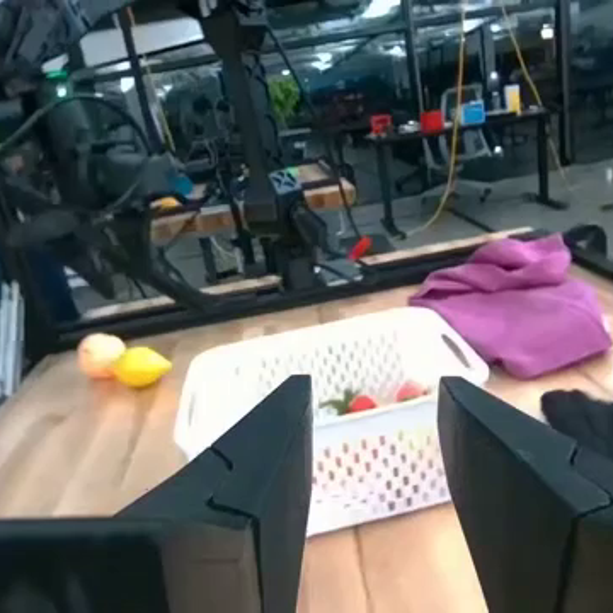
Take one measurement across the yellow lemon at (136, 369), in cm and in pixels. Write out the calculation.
Actual size ≈ 4.6 cm
Edge pixels: (124, 382), (155, 351)
Size in pixels = sqrt((155 - 124)^2 + (382 - 351)^2) = 44 px
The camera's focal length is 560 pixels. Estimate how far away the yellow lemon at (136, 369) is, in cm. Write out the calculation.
Distance = focal length * actual size / size in pixels = 560 * 4.6 / 44 = 58.5 cm
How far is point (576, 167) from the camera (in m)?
4.405
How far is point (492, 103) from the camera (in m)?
3.843
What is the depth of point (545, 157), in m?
4.189
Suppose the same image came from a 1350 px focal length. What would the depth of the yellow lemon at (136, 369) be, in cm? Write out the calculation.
Distance = focal length * actual size / size in pixels = 1350 * 4.6 / 44 = 141.1 cm
